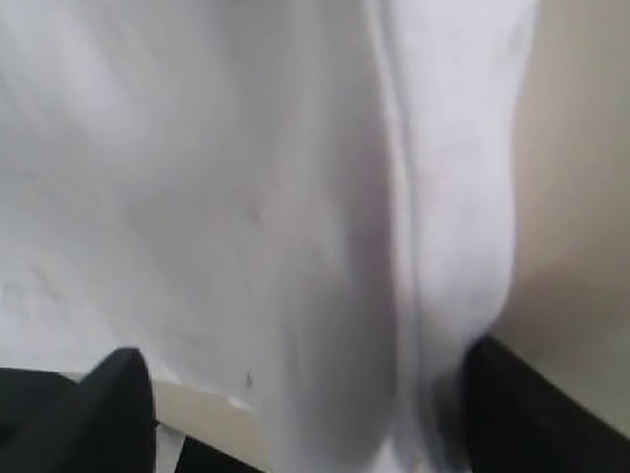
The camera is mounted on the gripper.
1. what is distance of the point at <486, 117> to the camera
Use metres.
Roughly 0.088 m.
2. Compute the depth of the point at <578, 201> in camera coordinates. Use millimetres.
Roughly 86 mm.
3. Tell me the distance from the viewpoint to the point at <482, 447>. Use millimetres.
It's roughly 123 mm from the lens.
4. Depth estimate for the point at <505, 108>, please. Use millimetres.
The camera is 85 mm from the point at <505, 108>.
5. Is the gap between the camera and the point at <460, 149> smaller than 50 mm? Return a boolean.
False
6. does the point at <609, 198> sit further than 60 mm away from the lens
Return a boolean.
True
